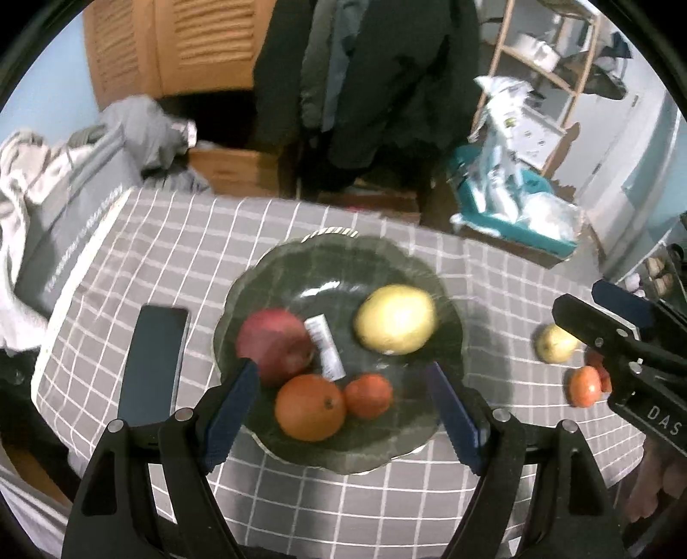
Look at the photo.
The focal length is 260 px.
Please compare the red apple located at 273,336 and the plate and say which is nearer to the camera. Answer in a sentence. Answer: The red apple is closer to the camera.
Can you tell whether the yellow fruit located at 397,319 is broader than 0.04 meters? Answer: Yes.
How far is the plate located at 325,274 located from the red apple located at 273,336, in m? Tell me briefly. Answer: About 0.124 meters.
distance camera the yellow fruit located at 397,319
(in m) Tell me briefly. Answer: Close to 0.234 meters.
